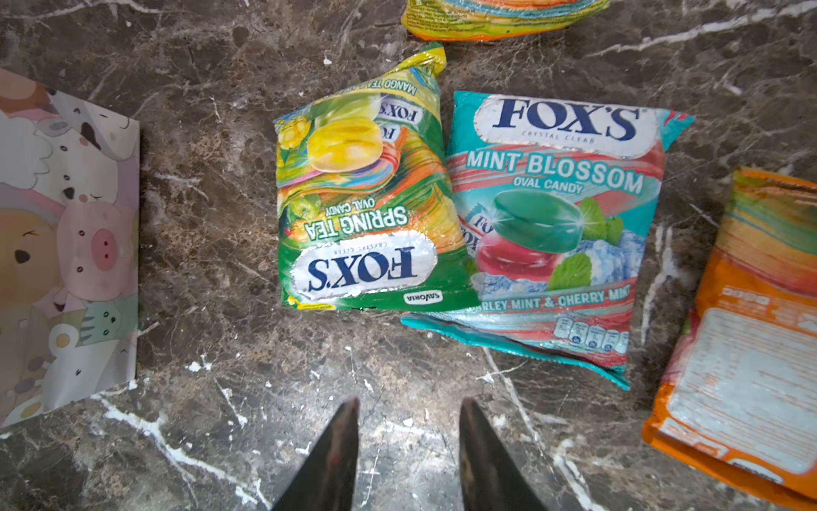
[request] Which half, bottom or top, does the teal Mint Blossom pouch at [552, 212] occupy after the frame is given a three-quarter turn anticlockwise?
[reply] bottom
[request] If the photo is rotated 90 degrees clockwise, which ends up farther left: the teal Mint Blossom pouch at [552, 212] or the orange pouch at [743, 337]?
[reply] the orange pouch
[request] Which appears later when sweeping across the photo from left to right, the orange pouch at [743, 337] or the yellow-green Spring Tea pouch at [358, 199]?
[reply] the orange pouch
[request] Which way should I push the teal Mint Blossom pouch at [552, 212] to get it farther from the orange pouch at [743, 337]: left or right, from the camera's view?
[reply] left
